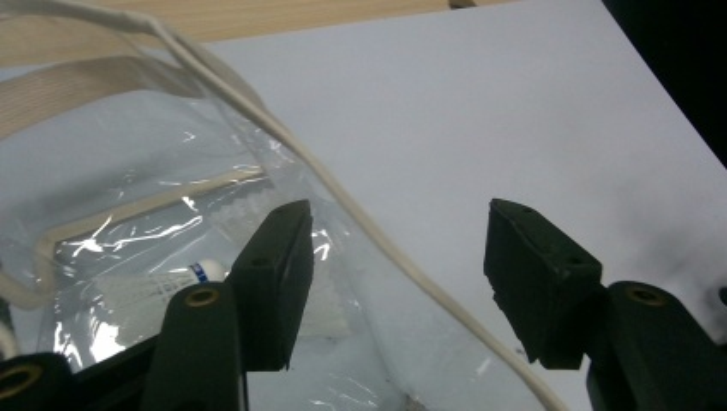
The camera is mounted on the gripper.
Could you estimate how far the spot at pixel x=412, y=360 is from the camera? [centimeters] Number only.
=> 32.1
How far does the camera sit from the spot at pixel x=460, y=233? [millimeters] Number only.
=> 377
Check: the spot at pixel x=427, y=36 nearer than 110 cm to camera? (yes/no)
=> Yes.
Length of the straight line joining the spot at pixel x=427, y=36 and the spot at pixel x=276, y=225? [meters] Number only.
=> 0.439
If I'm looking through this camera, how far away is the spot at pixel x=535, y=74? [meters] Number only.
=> 0.491
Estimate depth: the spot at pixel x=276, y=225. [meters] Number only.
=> 0.087
